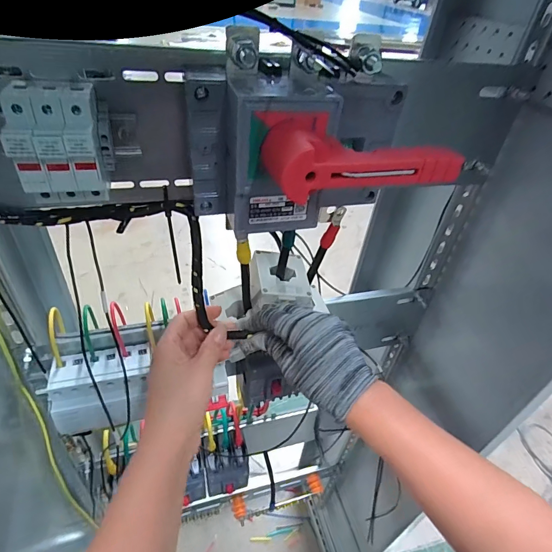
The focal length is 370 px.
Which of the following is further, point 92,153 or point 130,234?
point 130,234

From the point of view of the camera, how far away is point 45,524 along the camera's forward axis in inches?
20.55

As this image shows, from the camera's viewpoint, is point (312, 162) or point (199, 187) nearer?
point (312, 162)

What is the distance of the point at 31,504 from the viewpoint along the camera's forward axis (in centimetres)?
48.7

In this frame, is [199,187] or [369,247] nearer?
[199,187]

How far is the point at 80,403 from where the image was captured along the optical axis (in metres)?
0.42

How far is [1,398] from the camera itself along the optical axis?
42.3 centimetres

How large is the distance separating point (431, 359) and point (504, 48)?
0.43 m

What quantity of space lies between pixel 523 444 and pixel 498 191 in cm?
143.2

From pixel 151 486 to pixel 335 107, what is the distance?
31.3 cm

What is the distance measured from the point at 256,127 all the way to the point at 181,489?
294mm

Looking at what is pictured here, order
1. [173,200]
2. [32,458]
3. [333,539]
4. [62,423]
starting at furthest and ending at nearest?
[333,539]
[32,458]
[62,423]
[173,200]

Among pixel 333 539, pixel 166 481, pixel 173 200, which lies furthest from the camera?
pixel 333 539

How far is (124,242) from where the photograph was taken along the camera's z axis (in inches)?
28.06

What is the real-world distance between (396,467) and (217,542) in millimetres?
1102

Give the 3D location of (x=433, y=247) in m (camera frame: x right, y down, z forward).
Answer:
(0.226, -0.041, 0.527)

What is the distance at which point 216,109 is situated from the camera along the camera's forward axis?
27.5 centimetres

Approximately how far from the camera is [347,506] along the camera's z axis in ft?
3.38

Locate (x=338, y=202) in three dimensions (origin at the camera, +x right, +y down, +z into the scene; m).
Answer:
(0.065, -0.076, 0.378)

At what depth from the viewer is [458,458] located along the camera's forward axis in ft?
1.03

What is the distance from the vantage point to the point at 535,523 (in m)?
0.28

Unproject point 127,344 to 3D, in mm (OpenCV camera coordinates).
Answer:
(-185, 85, 458)

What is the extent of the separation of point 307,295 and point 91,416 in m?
0.29
